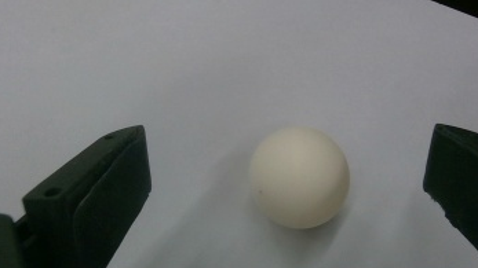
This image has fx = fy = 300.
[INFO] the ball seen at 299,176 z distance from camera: 10.5 centimetres
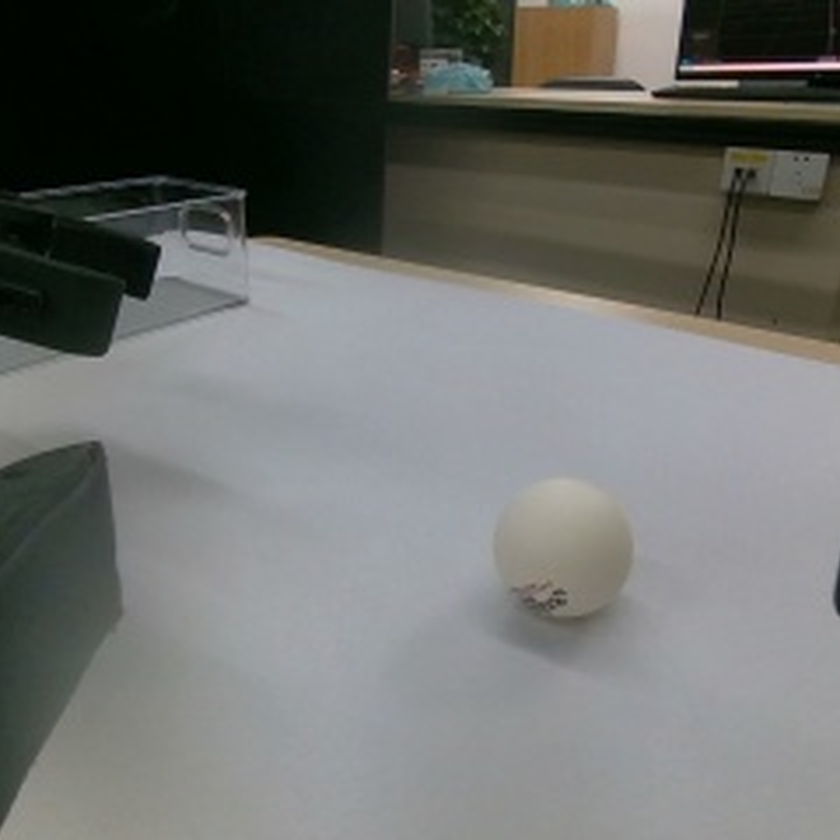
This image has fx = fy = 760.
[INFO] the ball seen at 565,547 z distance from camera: 20.6 centimetres
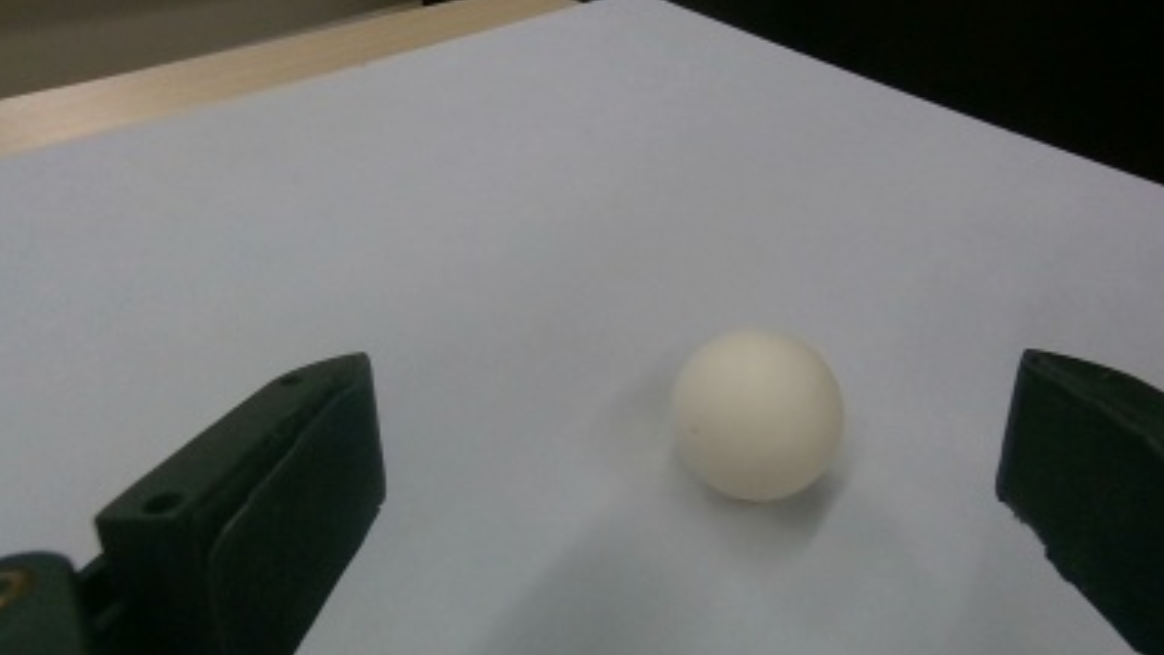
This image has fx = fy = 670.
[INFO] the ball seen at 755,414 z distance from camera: 14.2 centimetres
